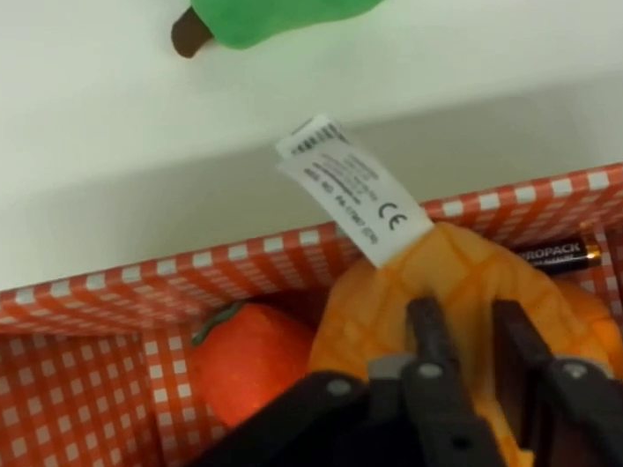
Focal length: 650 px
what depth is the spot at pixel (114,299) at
Around 20.4 cm.
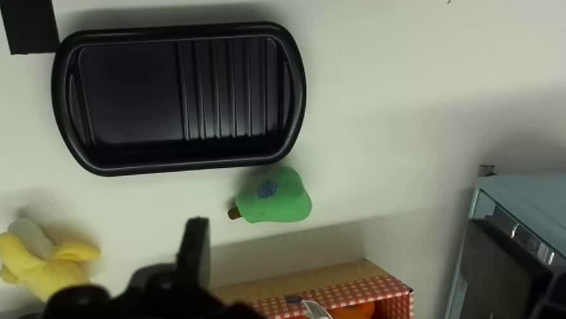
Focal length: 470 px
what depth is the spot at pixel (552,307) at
Around 10.2 cm.
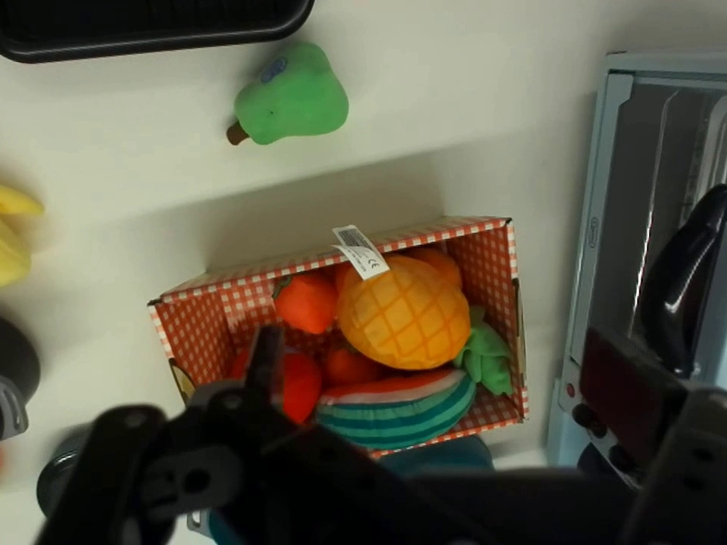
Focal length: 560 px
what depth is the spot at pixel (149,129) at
Around 43.1 cm.
